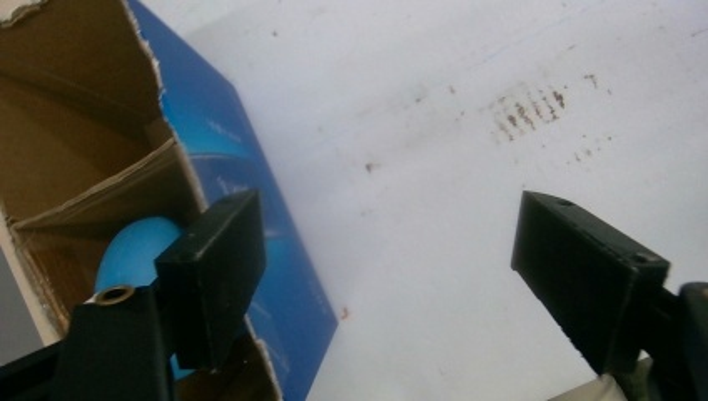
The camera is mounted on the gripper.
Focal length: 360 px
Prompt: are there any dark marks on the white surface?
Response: yes, a few brownish smudges

Prompt: Is the point at (x=50, y=303) set back farther from the camera than the point at (x=491, y=109)? Return a boolean.
Response: False

Prompt: Give me the depth of the point at (x=611, y=35).
Response: Roughly 12.6 inches from the viewpoint.

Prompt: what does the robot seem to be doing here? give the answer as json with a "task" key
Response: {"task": "possibly reaching for or placing an item in an open cardboard box"}

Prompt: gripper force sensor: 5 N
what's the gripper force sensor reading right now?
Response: the gripper force sensor reads 5 N.

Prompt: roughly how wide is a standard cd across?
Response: a standard cd is about 12 centimetres across.

Prompt: Do you think the point at (x=565, y=106) or the blue box at pixel (x=279, y=264) is closer to the camera?
Response: Going with the blue box at pixel (x=279, y=264).

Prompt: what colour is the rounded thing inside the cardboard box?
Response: the rounded thing in the box is blue.

